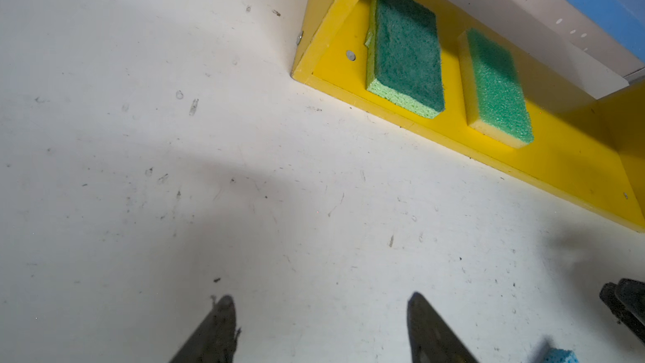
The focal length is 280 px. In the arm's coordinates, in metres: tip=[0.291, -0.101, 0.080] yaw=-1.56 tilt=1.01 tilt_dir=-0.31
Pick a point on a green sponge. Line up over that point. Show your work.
Green sponge: at (403, 62)
Going straight down, the gripper lands at: (263, 303)
Gap right in the image ≈ 0.094 m
Gap up in the image ≈ 0.164 m
Image right, in the arm's axes = (cos(yaw), sin(yaw)) = (cos(-1.56), sin(-1.56)) = (0.011, -1.000)
Image up, in the arm's axes = (-sin(yaw), cos(yaw)) = (1.000, 0.011)
Move = gap right × image right + gap up × image up = 0.094 × (0.011, -1.000) + 0.164 × (1.000, 0.011) = (0.165, -0.092) m
Target = tip + move = (0.291, -0.101) + (0.165, -0.092) = (0.456, -0.193) m
Distance to move = √(0.165² + (-0.092)²) = 0.189 m
Lined up before the move (within 0.02 m)? 0.189 ≥ 0.02, so no
